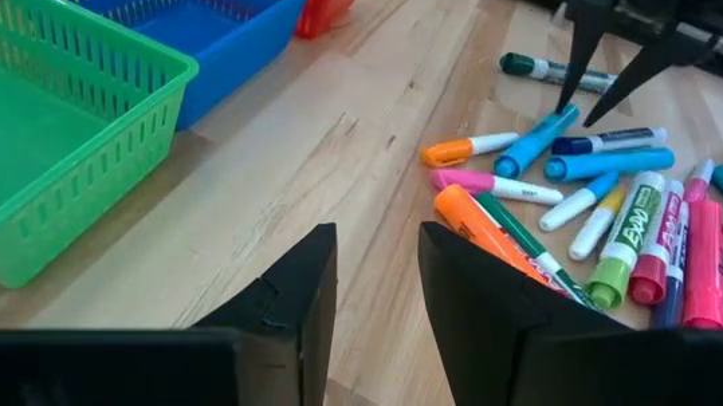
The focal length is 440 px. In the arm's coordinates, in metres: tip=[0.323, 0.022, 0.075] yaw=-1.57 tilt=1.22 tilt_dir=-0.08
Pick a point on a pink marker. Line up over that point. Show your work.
Pink marker: pixel (478, 182)
Where the gripper would land: (323, 386)
Offset right in the picture: about 0.087 m
Offset up in the picture: about 0.119 m
Picture right, in the arm's axes = (cos(yaw), sin(yaw)) = (cos(-1.57), sin(-1.57)) = (0.001, -1.000)
Picture up, in the arm's axes = (-sin(yaw), cos(yaw)) = (1.000, 0.001)
Move = offset right * picture right + offset up * picture up = 0.087 * (0.001, -1.000) + 0.119 * (1.000, 0.001) = (0.119, -0.087) m
New position = tip + move = (0.323, 0.022) + (0.119, -0.087) = (0.442, -0.065) m
Distance to move = sqrt(0.119^2 + (-0.087)^2) = 0.147 m
Lined up before moving (within 0.02 m)? 0.147 >= 0.02, so no
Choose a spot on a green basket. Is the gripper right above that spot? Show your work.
Green basket: pixel (48, 93)
Where the gripper would land: (323, 386)
Offset right in the picture: about -0.155 m
Offset up in the picture: about 0.129 m
Picture right, in the arm's axes = (cos(yaw), sin(yaw)) = (cos(-1.57), sin(-1.57)) = (0.001, -1.000)
Picture up, in the arm's axes = (-sin(yaw), cos(yaw)) = (1.000, 0.001)
Move = offset right * picture right + offset up * picture up = -0.155 * (0.001, -1.000) + 0.129 * (1.000, 0.001) = (0.129, 0.155) m
New position = tip + move = (0.323, 0.022) + (0.129, 0.155) = (0.452, 0.177) m
Distance to move = sqrt(0.129^2 + 0.155^2) = 0.202 m
Lined up (within 0.02 m)? 0.202 >= 0.02, so no
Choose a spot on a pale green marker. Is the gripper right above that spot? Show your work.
Pale green marker: pixel (609, 279)
Where the gripper would land: (323, 386)
Offset right in the picture: about 0.145 m
Offset up in the picture: about 0.060 m
Picture right, in the arm's axes = (cos(yaw), sin(yaw)) = (cos(-1.57), sin(-1.57)) = (0.001, -1.000)
Picture up, in the arm's axes = (-sin(yaw), cos(yaw)) = (1.000, 0.001)
Move = offset right * picture right + offset up * picture up = 0.145 * (0.001, -1.000) + 0.060 * (1.000, 0.001) = (0.060, -0.145) m
New position = tip + move = (0.323, 0.022) + (0.060, -0.145) = (0.383, -0.123) m
Distance to move = sqrt(0.060^2 + (-0.145)^2) = 0.157 m
Lined up (within 0.02 m)? 0.157 >= 0.02, so no
